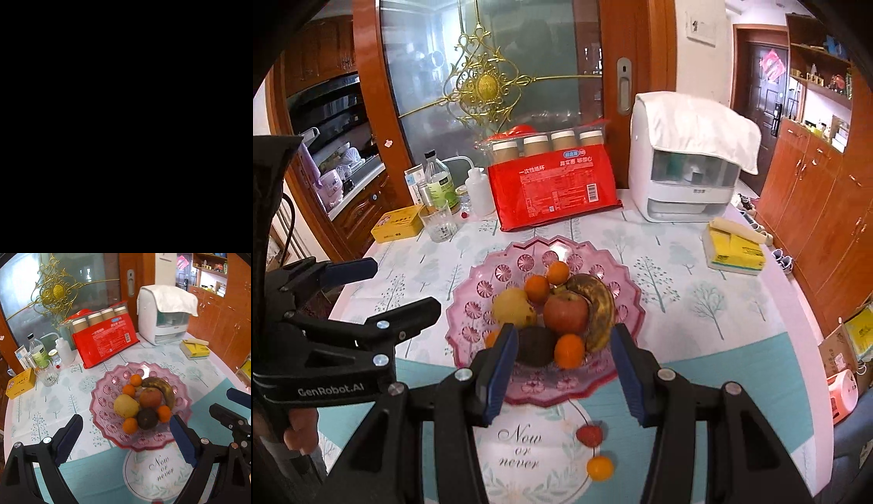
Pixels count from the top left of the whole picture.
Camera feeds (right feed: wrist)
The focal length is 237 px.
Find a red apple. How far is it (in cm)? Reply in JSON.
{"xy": [564, 312], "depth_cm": 31.6}
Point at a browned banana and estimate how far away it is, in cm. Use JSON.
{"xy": [602, 305], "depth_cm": 31.4}
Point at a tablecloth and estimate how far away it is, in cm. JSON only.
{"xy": [679, 294], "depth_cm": 38.5}
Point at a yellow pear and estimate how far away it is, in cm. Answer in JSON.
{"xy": [511, 308], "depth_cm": 31.5}
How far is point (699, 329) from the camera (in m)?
0.332
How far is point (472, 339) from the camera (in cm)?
30.7
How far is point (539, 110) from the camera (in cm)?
52.5
